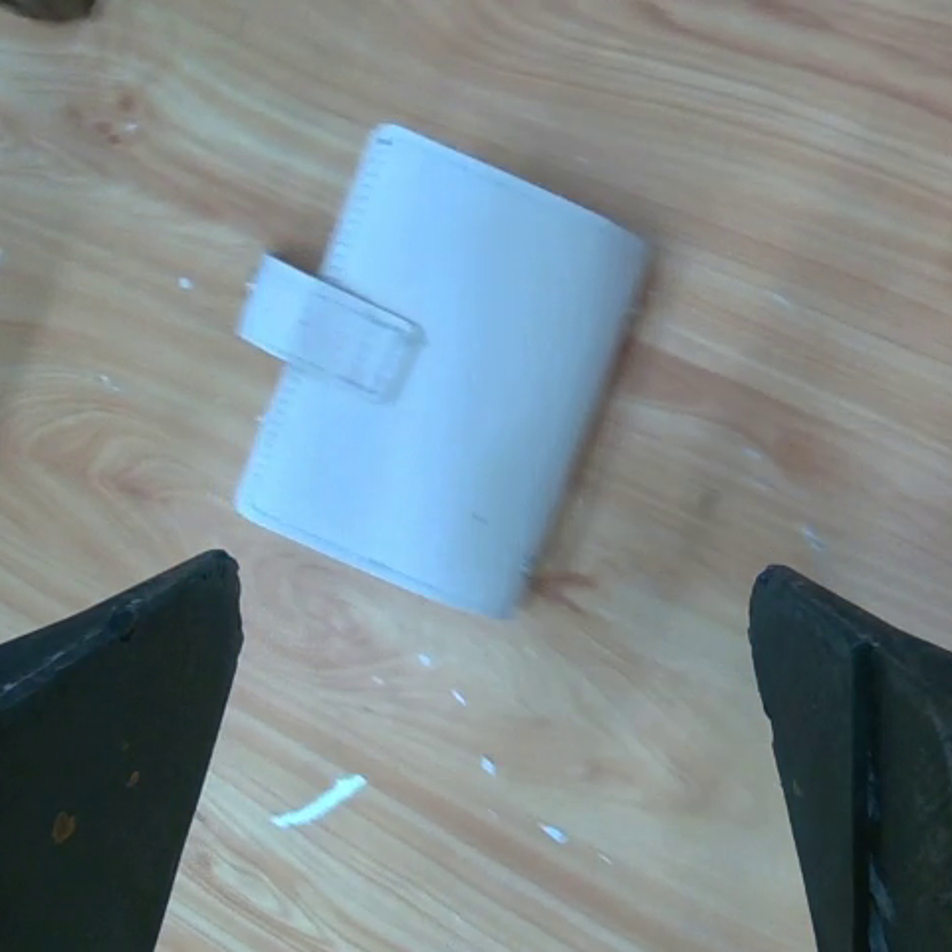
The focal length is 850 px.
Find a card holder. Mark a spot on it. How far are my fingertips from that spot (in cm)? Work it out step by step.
Where the fingertips would meet: pixel (492, 574), depth ≈ 14.9 cm
Card holder: pixel (445, 342), depth ≈ 20.7 cm
Ahead = object depth − fingertip depth = 20.7 − 14.9 = 5.8 cm
Right of the fingertips ≈ -1.4 cm
Down from the fingertips ≈ -4.9 cm
Straight-line distance = √(ahead² + right² + down²) = √(5.8² + (-1.4)² + (-4.9)²) = 7.7 cm
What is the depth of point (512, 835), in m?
0.242
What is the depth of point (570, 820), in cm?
23.9
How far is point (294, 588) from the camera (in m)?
0.253
